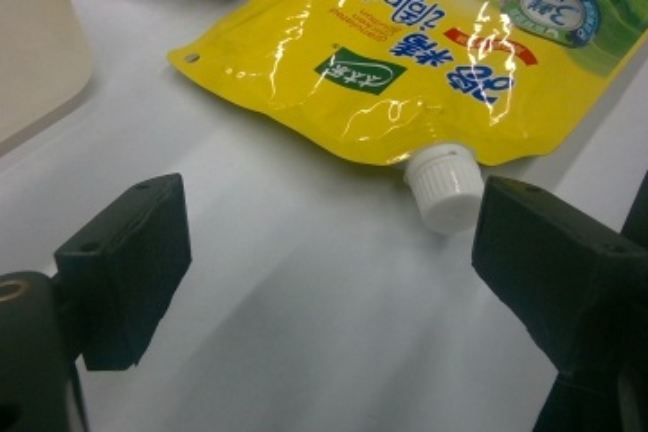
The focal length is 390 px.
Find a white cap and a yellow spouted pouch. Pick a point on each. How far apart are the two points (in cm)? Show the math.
White cap: pixel (443, 179), depth ~ 11.2 cm
Yellow spouted pouch: pixel (436, 85), depth ~ 14.5 cm
Difference across the image ~ 3.9 cm
Depth difference = 14.5 - 11.2 = 3.3 cm
Distance = sqrt(difference across the image**2 + depth difference**2) = sqrt(3.9**2 + 3.3**2) = 5.1 cm
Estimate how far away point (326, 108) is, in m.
0.15
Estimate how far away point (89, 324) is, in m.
0.07
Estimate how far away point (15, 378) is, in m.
0.05
